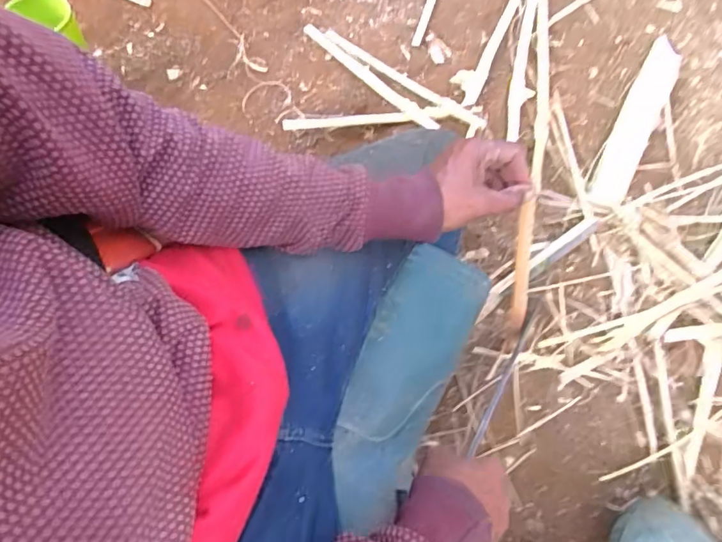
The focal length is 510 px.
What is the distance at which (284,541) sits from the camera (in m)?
0.349

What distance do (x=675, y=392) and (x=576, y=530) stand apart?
19.0cm

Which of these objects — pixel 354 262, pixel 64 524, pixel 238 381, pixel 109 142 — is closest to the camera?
pixel 64 524

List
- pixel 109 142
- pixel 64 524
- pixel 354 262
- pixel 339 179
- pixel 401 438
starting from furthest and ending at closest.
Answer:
pixel 401 438
pixel 354 262
pixel 339 179
pixel 109 142
pixel 64 524

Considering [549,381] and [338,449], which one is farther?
[549,381]

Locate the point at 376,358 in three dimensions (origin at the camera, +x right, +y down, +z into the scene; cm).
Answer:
(1.6, 9.0, 52.2)

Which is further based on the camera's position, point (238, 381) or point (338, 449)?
point (338, 449)

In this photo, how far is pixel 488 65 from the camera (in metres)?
0.696

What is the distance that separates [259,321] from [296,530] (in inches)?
5.81

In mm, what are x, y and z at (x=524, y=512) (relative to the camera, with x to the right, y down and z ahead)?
(178, 264, 559)

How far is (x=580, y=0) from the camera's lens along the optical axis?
70.0 centimetres

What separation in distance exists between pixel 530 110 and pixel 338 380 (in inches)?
18.04

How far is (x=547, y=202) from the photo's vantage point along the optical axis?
2.128 feet

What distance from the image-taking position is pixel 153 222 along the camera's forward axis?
14.29 inches

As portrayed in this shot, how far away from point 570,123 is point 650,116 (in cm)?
9.9

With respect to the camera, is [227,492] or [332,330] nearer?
[227,492]

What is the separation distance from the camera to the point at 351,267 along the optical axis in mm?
456

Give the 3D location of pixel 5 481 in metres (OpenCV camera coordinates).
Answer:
(-0.139, 0.082, 0.200)

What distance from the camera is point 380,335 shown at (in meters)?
0.526

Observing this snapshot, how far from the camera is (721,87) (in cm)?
66.8

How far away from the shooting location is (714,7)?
2.281 ft

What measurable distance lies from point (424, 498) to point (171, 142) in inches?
11.89

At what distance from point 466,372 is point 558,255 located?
0.594 ft
